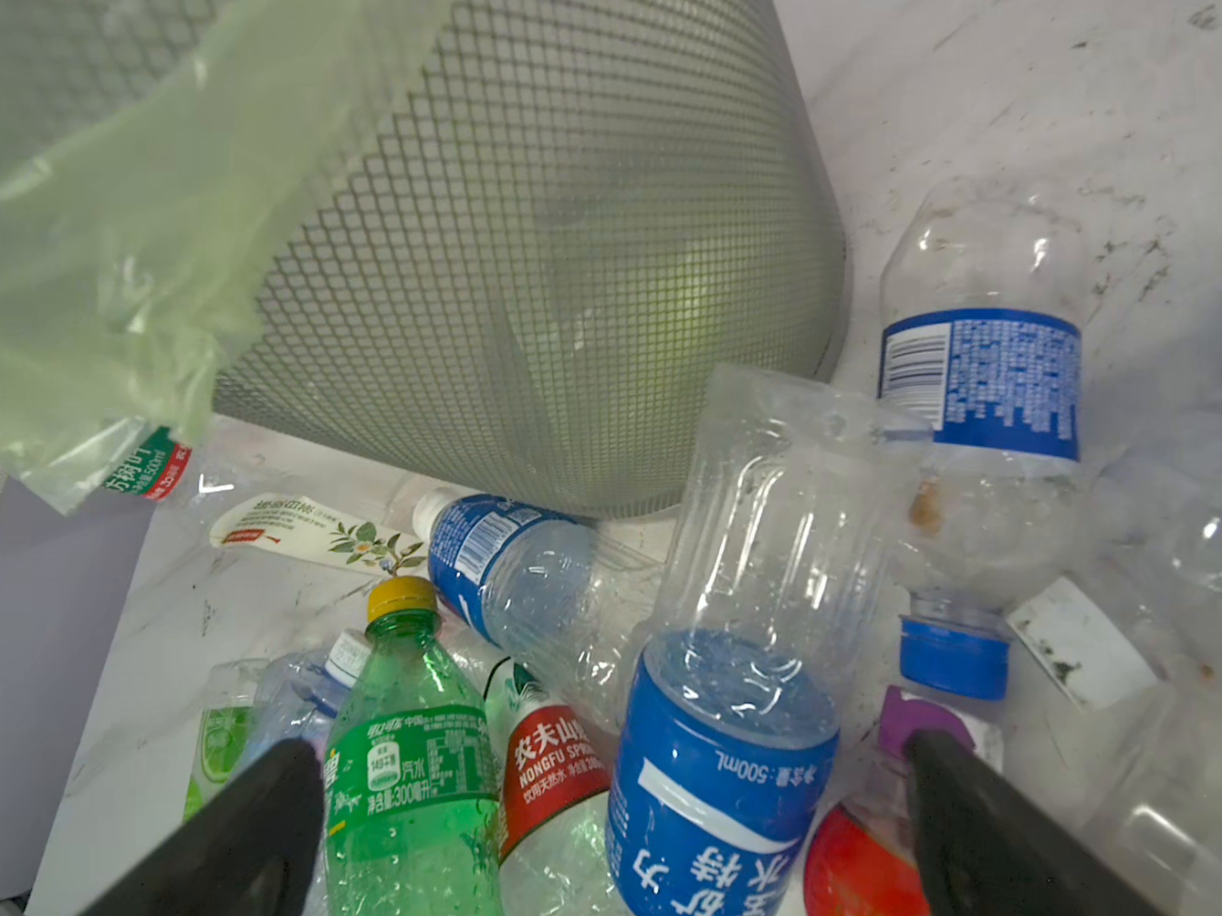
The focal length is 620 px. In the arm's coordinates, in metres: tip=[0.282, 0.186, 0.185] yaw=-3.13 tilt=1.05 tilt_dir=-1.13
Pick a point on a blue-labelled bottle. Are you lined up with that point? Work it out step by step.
Blue-labelled bottle: pixel (726, 783)
Spot straight below the gripper: (842, 742)
Gap right in the image ≈ -0.027 m
Gap up in the image ≈ -0.010 m
Image right, in the arm's axes = (cos(yaw), sin(yaw)) = (cos(-3.13), sin(-3.13)) = (-1.000, -0.012)
Image up, in the arm's axes = (-sin(yaw), cos(yaw)) = (0.012, -1.000)
Move = gap right * image right + gap up * image up = -0.027 * (-1.000, -0.012) + (-0.010) * (0.012, -1.000) = (0.027, 0.010) m
Goal = tip + move = (0.282, 0.186) + (0.027, 0.010) = (0.309, 0.196) m
Distance to move = sqrt(0.027^2 + 0.010^2) = 0.029 m
Lined up (within 0.02 m)? 0.029 >= 0.02, so no
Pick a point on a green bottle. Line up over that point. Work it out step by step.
Green bottle: pixel (415, 765)
Spot straight below the gripper: (842, 742)
Gap right in the image ≈ -0.141 m
Gap up in the image ≈ -0.008 m
Image right, in the arm's axes = (cos(yaw), sin(yaw)) = (cos(-3.13), sin(-3.13)) = (-1.000, -0.012)
Image up, in the arm's axes = (-sin(yaw), cos(yaw)) = (0.012, -1.000)
Move = gap right * image right + gap up * image up = -0.141 * (-1.000, -0.012) + (-0.008) * (0.012, -1.000) = (0.141, 0.010) m
Goal = tip + move = (0.282, 0.186) + (0.141, 0.010) = (0.423, 0.196) m
Distance to move = sqrt(0.141^2 + 0.010^2) = 0.141 m
Already lined up (within 0.02 m)? 0.141 >= 0.02, so no
